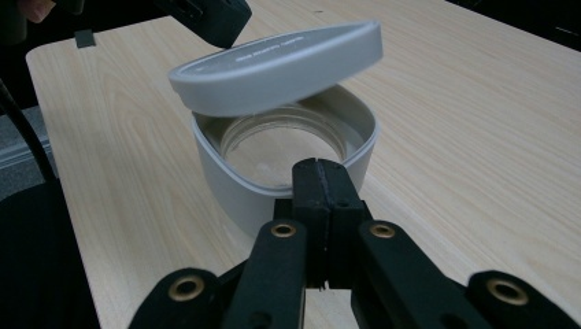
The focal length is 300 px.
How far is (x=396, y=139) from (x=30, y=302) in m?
0.350

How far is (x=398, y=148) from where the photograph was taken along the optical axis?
0.874ft

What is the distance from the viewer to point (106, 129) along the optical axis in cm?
27.4

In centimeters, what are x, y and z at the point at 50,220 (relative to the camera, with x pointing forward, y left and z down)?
(29.7, 24.1, 5.6)

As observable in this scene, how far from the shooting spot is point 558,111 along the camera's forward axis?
0.310 m

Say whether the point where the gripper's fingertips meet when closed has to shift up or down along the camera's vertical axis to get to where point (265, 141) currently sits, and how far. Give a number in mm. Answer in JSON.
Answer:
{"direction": "up", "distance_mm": 27}

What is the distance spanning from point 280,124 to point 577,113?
1.096 ft

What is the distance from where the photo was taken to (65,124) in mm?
278

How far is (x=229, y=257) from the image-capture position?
0.197 metres

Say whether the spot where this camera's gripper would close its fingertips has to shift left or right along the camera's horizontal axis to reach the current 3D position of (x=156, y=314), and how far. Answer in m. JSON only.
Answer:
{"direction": "left", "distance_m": 0.030}

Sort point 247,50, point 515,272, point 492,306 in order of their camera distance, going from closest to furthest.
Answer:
point 492,306 → point 247,50 → point 515,272

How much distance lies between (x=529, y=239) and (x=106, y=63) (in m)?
0.445

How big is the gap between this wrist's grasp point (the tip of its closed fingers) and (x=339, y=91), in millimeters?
62

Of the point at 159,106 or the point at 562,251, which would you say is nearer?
the point at 562,251

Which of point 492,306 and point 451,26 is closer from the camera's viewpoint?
point 492,306

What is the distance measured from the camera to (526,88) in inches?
13.27

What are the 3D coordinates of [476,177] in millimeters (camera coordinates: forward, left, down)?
(248, -156, 11)

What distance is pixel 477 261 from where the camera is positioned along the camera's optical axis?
199mm

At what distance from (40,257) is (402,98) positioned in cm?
38.7

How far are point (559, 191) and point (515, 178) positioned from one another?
0.032 m

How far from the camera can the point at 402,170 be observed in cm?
25.0

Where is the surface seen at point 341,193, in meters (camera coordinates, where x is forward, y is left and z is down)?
(0.082, -0.014, 0.008)

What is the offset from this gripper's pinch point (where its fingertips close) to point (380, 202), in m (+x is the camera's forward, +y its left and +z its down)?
(0.116, -0.060, 0.023)

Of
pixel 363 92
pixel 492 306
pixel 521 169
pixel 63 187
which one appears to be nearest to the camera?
pixel 492 306

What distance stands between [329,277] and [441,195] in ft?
0.625

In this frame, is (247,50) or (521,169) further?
(521,169)

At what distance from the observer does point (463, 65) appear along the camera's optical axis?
1.200ft
